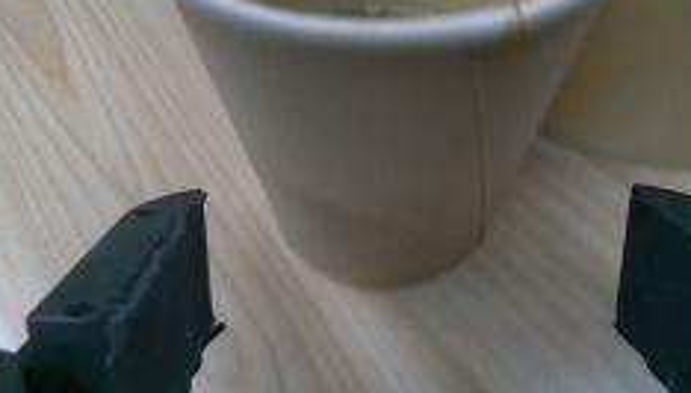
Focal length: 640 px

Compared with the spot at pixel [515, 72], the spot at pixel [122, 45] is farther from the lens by 102 millimeters.
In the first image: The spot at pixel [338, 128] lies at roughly 94 millimeters from the camera.
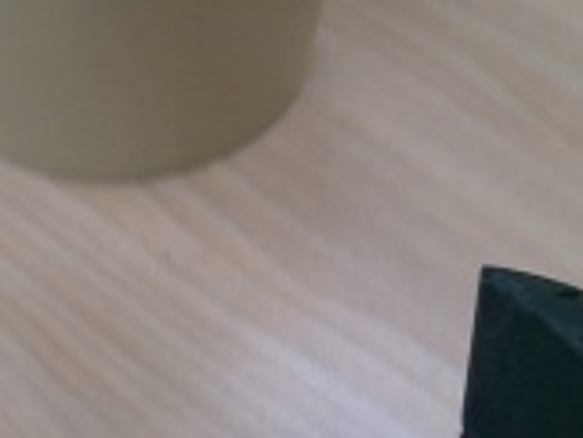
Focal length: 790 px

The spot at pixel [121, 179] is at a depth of 237 millimeters.
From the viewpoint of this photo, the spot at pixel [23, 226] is 224 millimeters away.
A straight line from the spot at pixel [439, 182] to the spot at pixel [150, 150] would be 89 millimeters long.
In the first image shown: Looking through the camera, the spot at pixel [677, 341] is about 84 millimeters away.
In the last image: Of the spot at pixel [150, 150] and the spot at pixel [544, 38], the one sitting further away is the spot at pixel [544, 38].
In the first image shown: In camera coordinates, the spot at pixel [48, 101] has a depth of 180 millimeters.
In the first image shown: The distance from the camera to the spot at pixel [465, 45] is 78 millimeters.
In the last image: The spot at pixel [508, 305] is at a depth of 97 millimeters.
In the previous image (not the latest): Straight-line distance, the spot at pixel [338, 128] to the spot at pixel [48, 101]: 120 millimeters.
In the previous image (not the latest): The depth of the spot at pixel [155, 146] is 169 millimeters.
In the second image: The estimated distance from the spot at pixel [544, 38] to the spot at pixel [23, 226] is 195 millimeters.
